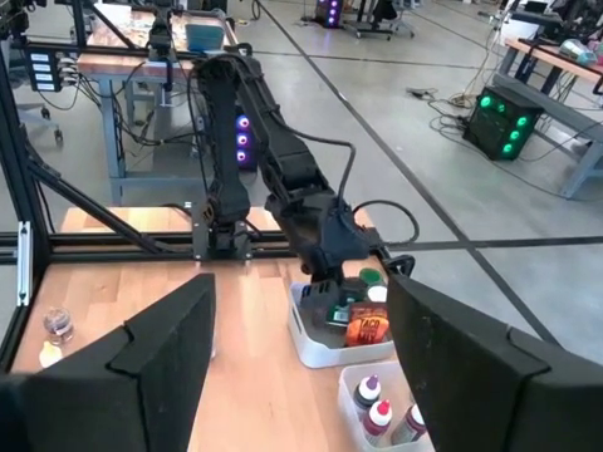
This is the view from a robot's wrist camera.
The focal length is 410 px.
(1) which is nearer, pixel <529, 304> or pixel <216, 180>
Solution: Pixel <216, 180>.
(2) Tell me the distance between the camera and pixel <353, 59>.
Solution: 5.44 m.
(3) Depth order question: does pixel <510, 200> come after pixel <243, 329> going away from the camera? Return a boolean.
Solution: True
(4) Looking at this photo, what's the depth of pixel <101, 43>?
Solution: 1.82 m.
(5) From the camera, how far is pixel <450, 148>?
Solution: 3.68 m.
